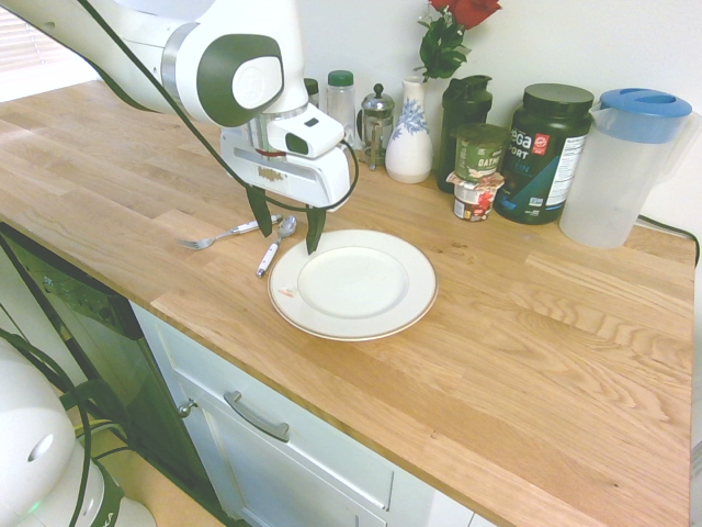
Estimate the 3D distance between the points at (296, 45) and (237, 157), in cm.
18.6
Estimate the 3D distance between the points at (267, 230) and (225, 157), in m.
0.124
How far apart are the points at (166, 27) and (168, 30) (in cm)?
0.5
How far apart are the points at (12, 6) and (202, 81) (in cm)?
14.3
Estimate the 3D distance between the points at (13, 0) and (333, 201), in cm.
34.2
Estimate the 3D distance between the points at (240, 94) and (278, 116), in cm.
9.6
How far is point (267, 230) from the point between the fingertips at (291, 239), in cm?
4.1
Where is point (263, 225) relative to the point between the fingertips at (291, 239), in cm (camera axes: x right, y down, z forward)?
-4.2, -2.2, -0.1
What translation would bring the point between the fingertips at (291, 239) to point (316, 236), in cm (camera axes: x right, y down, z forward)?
4.2, -0.2, -4.3
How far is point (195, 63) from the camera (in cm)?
39.0
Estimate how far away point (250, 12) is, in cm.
41.9
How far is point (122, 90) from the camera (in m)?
0.452
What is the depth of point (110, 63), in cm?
42.3
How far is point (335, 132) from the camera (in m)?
0.520
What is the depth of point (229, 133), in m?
0.584
